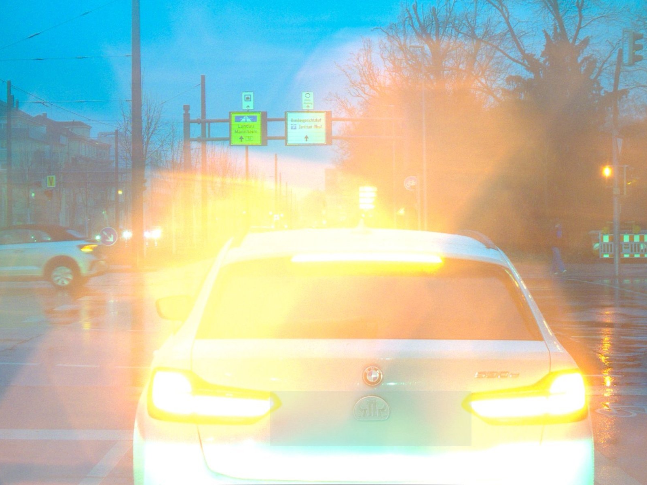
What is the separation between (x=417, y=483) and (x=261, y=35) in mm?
64959

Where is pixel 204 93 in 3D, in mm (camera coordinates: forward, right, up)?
(68998, -5934, 7370)

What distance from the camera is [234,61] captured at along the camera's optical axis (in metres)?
68.8

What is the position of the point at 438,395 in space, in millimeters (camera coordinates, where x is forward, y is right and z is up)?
(4856, 404, -531)

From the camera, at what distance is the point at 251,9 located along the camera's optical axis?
6859 centimetres

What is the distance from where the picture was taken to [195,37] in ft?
226

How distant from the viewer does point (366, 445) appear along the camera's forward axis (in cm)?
485

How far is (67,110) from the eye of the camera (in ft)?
160

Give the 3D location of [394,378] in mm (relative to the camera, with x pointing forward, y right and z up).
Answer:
(4871, 248, -475)

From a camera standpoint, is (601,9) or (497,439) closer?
(497,439)

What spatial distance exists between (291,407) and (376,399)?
0.99 feet

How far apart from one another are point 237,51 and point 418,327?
64753 mm

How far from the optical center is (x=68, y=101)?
160ft

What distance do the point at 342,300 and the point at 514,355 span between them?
24.9 inches

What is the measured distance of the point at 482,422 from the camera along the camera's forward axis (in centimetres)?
488

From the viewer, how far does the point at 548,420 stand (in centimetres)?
491

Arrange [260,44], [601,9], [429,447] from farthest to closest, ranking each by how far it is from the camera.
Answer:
[260,44]
[601,9]
[429,447]

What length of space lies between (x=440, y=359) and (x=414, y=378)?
0.41ft

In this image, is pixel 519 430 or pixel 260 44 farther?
pixel 260 44

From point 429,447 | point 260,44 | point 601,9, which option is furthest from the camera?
point 260,44

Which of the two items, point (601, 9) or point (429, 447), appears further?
point (601, 9)

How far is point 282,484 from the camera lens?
15.9 ft

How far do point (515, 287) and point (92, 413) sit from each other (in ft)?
5.07
